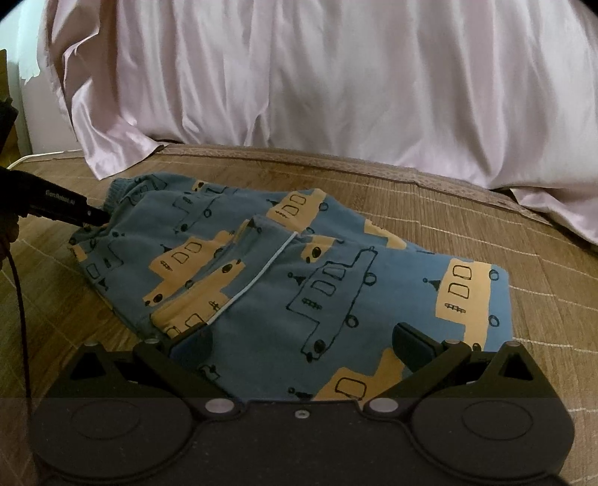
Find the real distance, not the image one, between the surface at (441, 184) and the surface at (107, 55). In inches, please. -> They're about 27.3 in apart.
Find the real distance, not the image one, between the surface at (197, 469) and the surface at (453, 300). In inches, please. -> They're about 7.4 in apart.
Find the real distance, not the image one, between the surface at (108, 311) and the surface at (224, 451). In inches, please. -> They're about 7.7 in apart.
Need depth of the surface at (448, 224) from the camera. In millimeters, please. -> It's about 286 mm away.
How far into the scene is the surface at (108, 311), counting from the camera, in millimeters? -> The depth is 179 mm.
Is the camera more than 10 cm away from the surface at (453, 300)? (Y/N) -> Y
